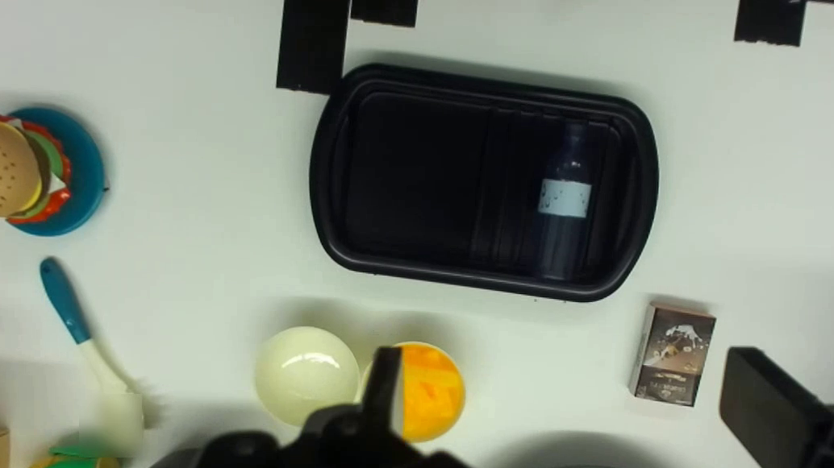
### To get the spatula at pixel column 89, row 347 out of the picture by the longest sideways route, do I slide it left or right?
[A] right
[B] left
[A] right

### On a crowded shelf, which would be easier to squeeze into a gap, the black tray at pixel column 411, row 181 or the small box at pixel column 673, row 355?
[A] the small box
[B] the black tray
[A] the small box

### If this photo were printed on thin paper, held up to a light and viewed from the back, on which side would the small box at pixel column 673, row 355 be: right or left?
[A] left
[B] right
[A] left

